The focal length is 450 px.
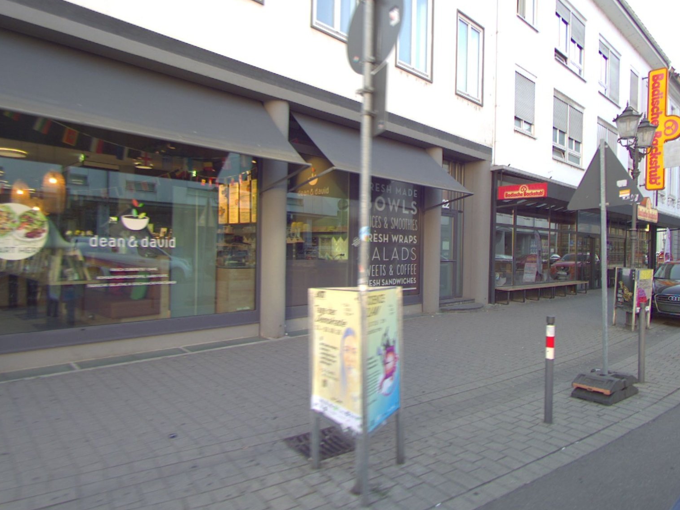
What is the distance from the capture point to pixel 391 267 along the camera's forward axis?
32.6 feet

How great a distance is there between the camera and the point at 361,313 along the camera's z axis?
30.5ft

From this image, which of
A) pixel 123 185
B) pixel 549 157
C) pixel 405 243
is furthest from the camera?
pixel 123 185

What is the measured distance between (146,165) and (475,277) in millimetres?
8437

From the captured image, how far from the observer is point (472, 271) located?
12037 mm

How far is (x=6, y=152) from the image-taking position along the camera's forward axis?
21.2ft

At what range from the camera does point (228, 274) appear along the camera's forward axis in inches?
513

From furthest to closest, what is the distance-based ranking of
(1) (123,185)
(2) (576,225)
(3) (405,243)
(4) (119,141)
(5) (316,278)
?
(1) (123,185)
(2) (576,225)
(3) (405,243)
(5) (316,278)
(4) (119,141)

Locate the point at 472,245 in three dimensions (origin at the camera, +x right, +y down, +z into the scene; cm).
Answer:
(362, -25, 1201)

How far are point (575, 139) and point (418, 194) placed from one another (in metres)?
9.27

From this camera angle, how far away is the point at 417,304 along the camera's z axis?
34.6ft

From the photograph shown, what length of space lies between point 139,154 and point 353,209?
3.99 meters

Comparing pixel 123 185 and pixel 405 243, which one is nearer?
pixel 405 243

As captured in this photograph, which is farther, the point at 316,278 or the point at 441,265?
the point at 441,265

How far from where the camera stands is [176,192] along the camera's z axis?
80.9 ft

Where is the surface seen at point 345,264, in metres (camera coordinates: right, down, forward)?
(0.12, 0.18, 9.00)

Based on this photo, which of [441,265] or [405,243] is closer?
[405,243]

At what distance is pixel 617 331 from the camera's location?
28.0 feet

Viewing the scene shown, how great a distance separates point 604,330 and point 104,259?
55.3ft

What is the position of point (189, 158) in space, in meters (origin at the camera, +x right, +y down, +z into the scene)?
(-2.61, -1.61, 7.83)

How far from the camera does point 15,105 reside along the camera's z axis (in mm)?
4252

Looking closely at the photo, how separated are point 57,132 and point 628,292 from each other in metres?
10.8

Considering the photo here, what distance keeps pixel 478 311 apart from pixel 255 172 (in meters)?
6.21
